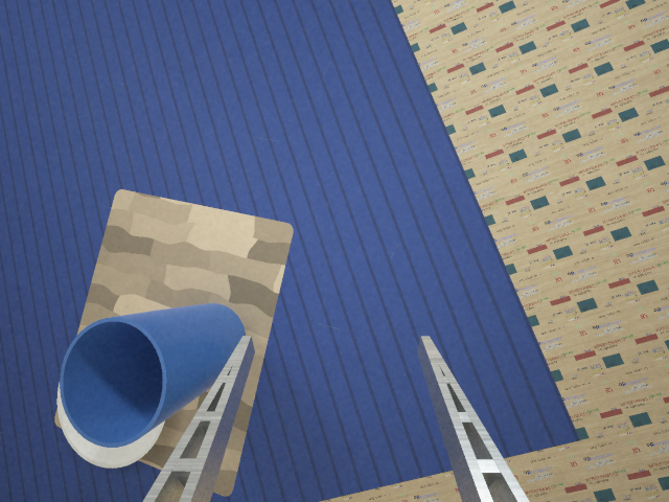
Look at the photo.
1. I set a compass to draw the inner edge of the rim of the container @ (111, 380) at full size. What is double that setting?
Roughly 9.7 cm.
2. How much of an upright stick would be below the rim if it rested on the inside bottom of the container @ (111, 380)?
Roughly 13.2 cm.
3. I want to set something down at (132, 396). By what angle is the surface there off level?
Roughly 89 degrees.
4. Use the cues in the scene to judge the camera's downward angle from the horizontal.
Roughly 80 degrees.
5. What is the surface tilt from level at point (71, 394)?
Roughly 90 degrees.
